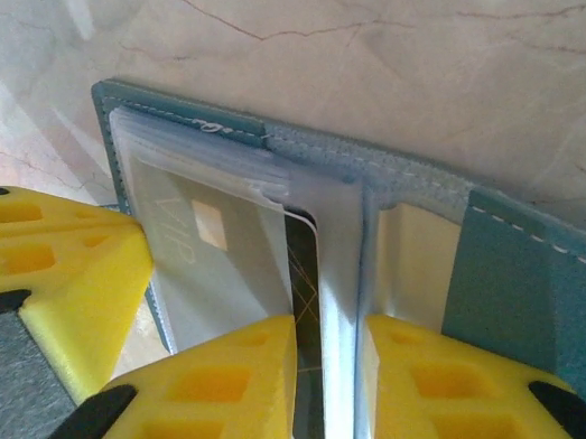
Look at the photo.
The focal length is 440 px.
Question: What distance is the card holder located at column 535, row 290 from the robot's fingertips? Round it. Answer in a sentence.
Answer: The card holder located at column 535, row 290 sits 4 centimetres from the gripper's fingertips.

